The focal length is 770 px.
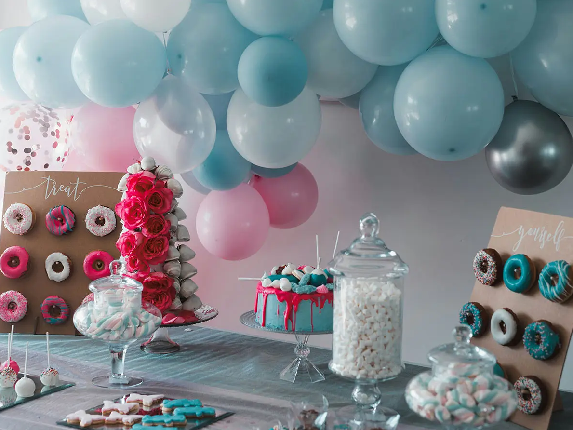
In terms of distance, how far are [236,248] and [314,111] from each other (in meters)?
0.50

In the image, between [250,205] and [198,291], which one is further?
[198,291]

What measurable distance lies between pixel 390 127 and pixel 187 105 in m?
0.53

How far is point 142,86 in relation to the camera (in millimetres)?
1968

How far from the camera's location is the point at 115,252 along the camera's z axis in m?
2.15

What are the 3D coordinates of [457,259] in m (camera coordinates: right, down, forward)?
(0.52, 0.13, 2.37)

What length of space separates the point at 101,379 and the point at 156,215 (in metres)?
0.42

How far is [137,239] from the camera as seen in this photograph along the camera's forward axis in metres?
1.91

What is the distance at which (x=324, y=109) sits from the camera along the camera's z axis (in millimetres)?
2542

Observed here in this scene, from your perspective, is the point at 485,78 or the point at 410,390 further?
the point at 485,78

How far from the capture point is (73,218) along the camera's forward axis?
217cm

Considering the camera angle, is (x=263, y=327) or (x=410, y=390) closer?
(x=410, y=390)

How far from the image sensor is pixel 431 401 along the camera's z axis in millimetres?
1263

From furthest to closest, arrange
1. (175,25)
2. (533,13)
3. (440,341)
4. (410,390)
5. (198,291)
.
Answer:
(198,291) → (440,341) → (175,25) → (533,13) → (410,390)

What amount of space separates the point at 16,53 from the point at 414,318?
1430 millimetres

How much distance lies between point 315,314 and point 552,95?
0.72 metres

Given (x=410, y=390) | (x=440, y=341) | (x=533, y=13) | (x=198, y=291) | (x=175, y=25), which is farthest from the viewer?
(x=198, y=291)

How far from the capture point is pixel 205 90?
2.03 meters

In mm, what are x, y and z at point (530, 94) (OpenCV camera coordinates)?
(663, -327, 2122)

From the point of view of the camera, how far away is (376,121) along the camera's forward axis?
6.46 feet

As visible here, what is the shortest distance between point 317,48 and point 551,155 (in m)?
0.61

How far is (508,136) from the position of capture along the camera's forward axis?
6.02 feet

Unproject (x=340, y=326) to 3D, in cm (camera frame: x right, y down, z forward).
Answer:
(10, 21, 149)
